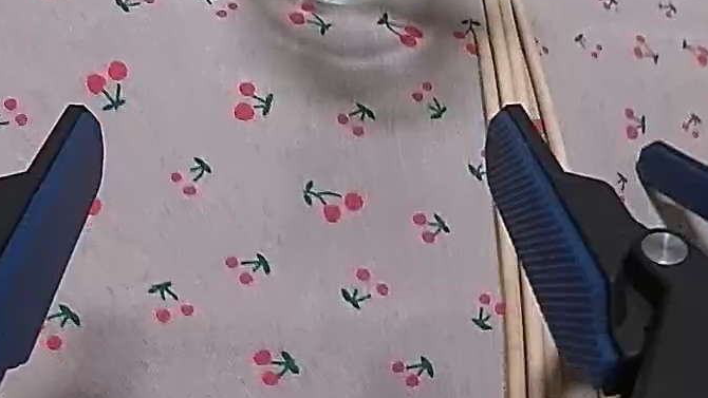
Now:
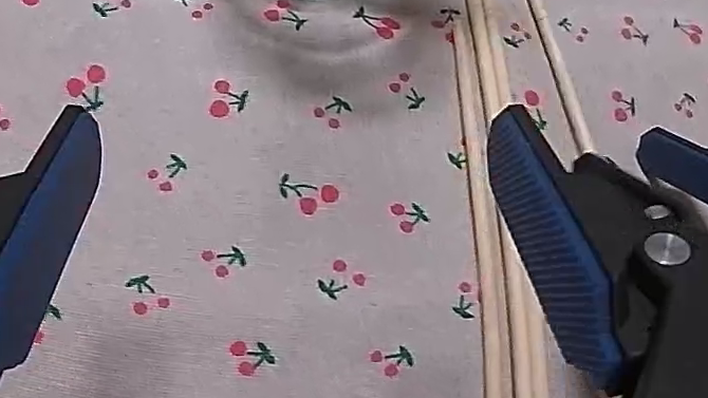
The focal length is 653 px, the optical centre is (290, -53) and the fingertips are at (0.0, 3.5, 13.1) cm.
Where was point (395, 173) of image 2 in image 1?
[417, 183]
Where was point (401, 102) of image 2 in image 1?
[423, 112]
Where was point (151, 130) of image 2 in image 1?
[173, 131]
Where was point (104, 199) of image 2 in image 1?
[115, 201]
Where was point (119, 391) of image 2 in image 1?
out of view
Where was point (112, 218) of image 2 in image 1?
[132, 221]
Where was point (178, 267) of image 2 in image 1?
[200, 273]
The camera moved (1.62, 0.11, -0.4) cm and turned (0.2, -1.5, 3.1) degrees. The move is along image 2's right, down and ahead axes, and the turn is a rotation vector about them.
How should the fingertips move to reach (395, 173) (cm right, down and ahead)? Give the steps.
In image 1: (417, 183)
Lens distortion: significant, but it mostly cancels in the depth
Without the rotation = (417, 183) rotated by (-0.2, 1.5, -3.1) degrees = (448, 179)
Parallax in x = 448 - 395 = 53 px
Pixels from centre = 448 - 290 = 158 px
Depth = (focal length * move right - pixels from centre * move ahead) / parallax = (653 * 1.62 - 158 * (-0.4)) / 53 = (1057.86 - (-63.2)) / 53 = 1121.06 / 53 = 21.2 cm
Right of the camera: about 3.6 cm
Down from the camera: about 7.7 cm
From the fingertips = (right, down, depth) - fingertips = (3.6, 7.7, 21.2) - (0.0, 3.5, 13.1) = (3.6, 4.2, 8.1) cm
Between the fingers? no
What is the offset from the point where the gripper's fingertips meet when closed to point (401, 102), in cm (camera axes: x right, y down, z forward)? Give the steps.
In image 1: (423, 112)
Lens distortion: small
Without the rotation = (423, 112) rotated by (-0.2, 1.5, -3.1) degrees = (450, 107)
Parallax in x = 450 - 401 = 49 px
Pixels from centre = 450 - 290 = 160 px
Depth = (focal length * move right - pixels from centre * move ahead) / parallax = (653 * 1.62 - 160 * (-0.4)) / 49 = (1057.86 - (-64)) / 49 = 1121.86 / 49 = 22.9 cm
Right of the camera: about 4.0 cm
Down from the camera: about 5.6 cm
From the fingertips = (right, down, depth) - fingertips = (4.0, 5.6, 22.9) - (0.0, 3.5, 13.1) = (4.0, 2.1, 9.8) cm
Between the fingers? no
